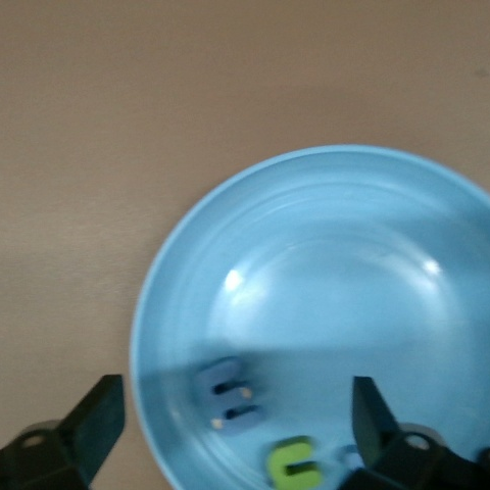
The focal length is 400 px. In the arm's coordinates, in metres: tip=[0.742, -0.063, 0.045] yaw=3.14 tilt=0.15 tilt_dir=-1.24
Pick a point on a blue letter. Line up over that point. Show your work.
Blue letter: at (230, 392)
Going straight down, the gripper lands at: (246, 373)
Error right in the picture ≈ -0.008 m
Error up in the picture ≈ -0.007 m
Picture right, in the arm's axes = (cos(yaw), sin(yaw)) = (cos(3.14), sin(3.14)) = (-1.000, 0.002)
Picture up, in the arm's axes = (-sin(yaw), cos(yaw)) = (-0.002, -1.000)
Move = error right × picture right + error up × picture up = -0.008 × (-1.000, 0.002) + (-0.007) × (-0.002, -1.000) = (0.008, 0.007) m
Target = tip + move = (0.742, -0.063) + (0.008, 0.007) = (0.750, -0.056) m
Distance to move = √(0.008² + 0.007²) = 0.011 m
Lined up already (within 0.02 m)? 0.011 < 0.02, so yes
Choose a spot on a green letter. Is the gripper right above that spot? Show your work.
Green letter: at (292, 462)
Going straight down, the gripper lands at: (246, 373)
Error right in the picture ≈ 0.022 m
Error up in the picture ≈ -0.044 m
Picture right, in the arm's axes = (cos(yaw), sin(yaw)) = (cos(3.14), sin(3.14)) = (-1.000, 0.002)
Picture up, in the arm's axes = (-sin(yaw), cos(yaw)) = (-0.002, -1.000)
Move = error right × picture right + error up × picture up = 0.022 × (-1.000, 0.002) + (-0.044) × (-0.002, -1.000) = (-0.022, 0.044) m
Target = tip + move = (0.742, -0.063) + (-0.022, 0.044) = (0.720, -0.019) m
Distance to move = √((-0.022)² + 0.044²) = 0.049 m
Lined up (within 0.02 m)? 0.049 ≥ 0.02, so no
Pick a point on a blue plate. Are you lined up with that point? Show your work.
Blue plate: at (361, 307)
Going straight down, the gripper lands at: (246, 373)
Error right in the picture ≈ 0.060 m
Error up in the picture ≈ 0.033 m
Picture right, in the arm's axes = (cos(yaw), sin(yaw)) = (cos(3.14), sin(3.14)) = (-1.000, 0.002)
Picture up, in the arm's axes = (-sin(yaw), cos(yaw)) = (-0.002, -1.000)
Move = error right × picture right + error up × picture up = 0.060 × (-1.000, 0.002) + 0.033 × (-0.002, -1.000) = (-0.060, -0.033) m
Target = tip + move = (0.742, -0.063) + (-0.060, -0.033) = (0.682, -0.096) m
Distance to move = √((-0.060)² + (-0.033)²) = 0.068 m
Lined up (within 0.02 m)? 0.068 ≥ 0.02, so no
